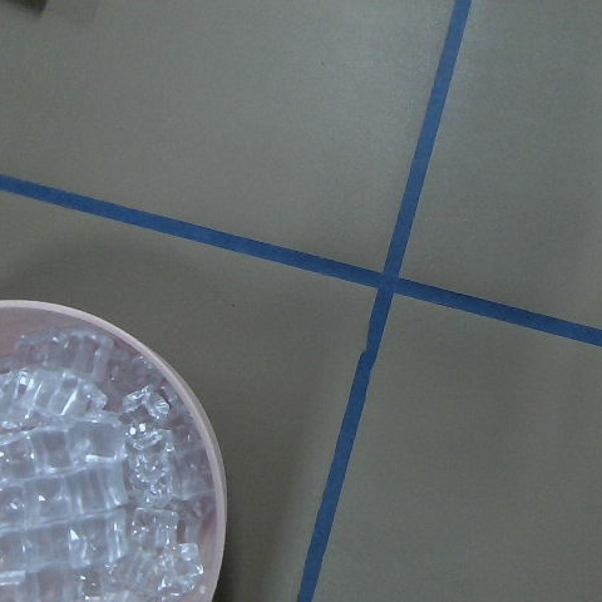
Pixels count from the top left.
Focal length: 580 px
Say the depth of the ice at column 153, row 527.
0.303 metres

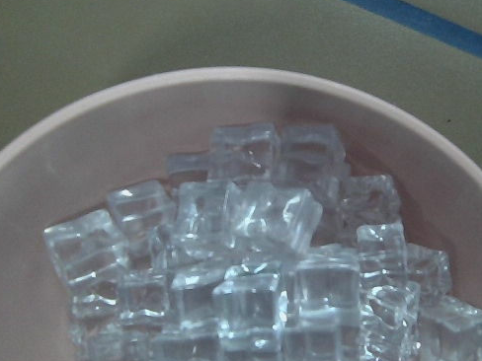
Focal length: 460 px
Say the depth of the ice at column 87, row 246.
0.176 metres

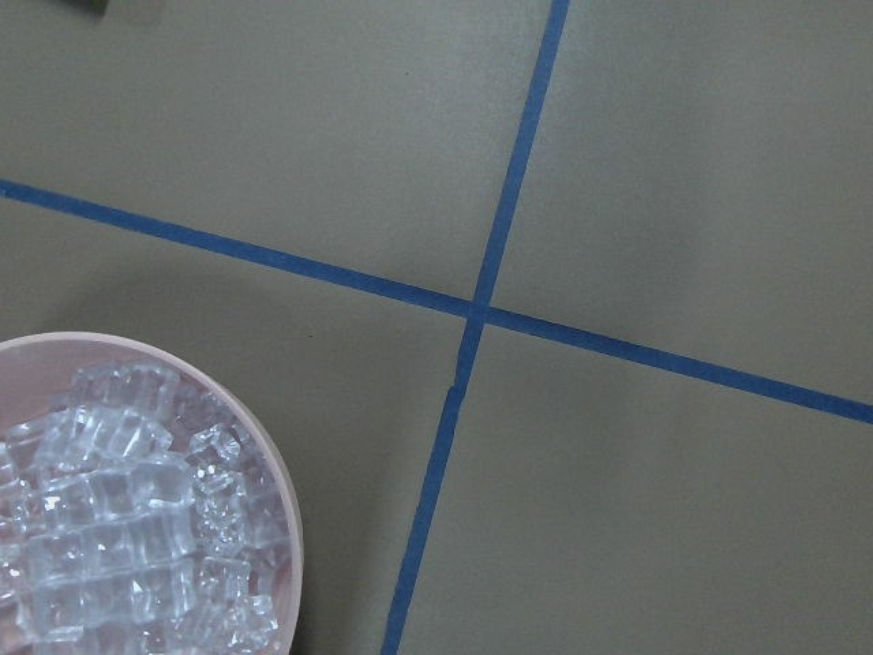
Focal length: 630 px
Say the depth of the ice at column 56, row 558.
0.302 metres

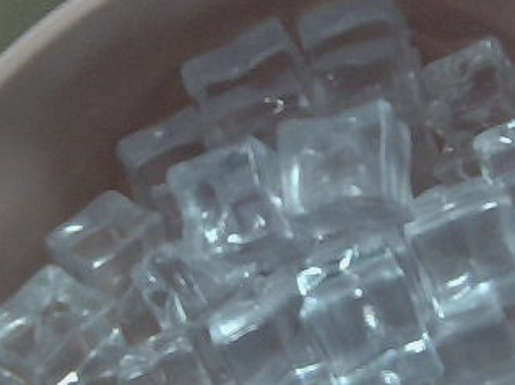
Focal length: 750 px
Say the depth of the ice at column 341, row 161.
0.154 metres

